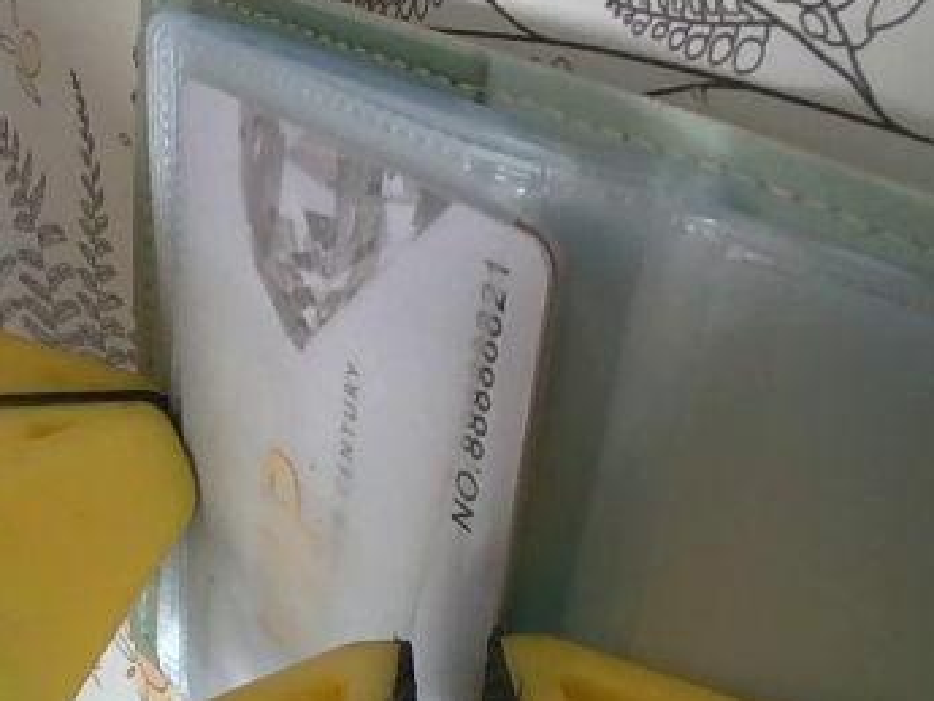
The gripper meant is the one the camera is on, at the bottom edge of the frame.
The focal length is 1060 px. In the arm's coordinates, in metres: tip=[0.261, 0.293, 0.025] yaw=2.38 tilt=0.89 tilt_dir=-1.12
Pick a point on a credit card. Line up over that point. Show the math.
Credit card: pixel (350, 366)
Where the gripper would land: (483, 671)
Offset right in the image ≈ -0.018 m
Offset up in the image ≈ 0.026 m
Image right, in the arm's axes = (cos(yaw), sin(yaw)) = (cos(2.38), sin(2.38)) = (-0.724, 0.690)
Image up, in the arm's axes = (-sin(yaw), cos(yaw)) = (-0.690, -0.724)
Move = offset right * image right + offset up * image up = -0.018 * (-0.724, 0.690) + 0.026 * (-0.690, -0.724) = (-0.005, -0.031) m
Target = tip + move = (0.261, 0.293) + (-0.005, -0.031) = (0.256, 0.262) m
Length of the move = sqrt((-0.005)^2 + (-0.031)^2) = 0.031 m
Lined up before the move (within 0.02 m)? 0.031 >= 0.02, so no
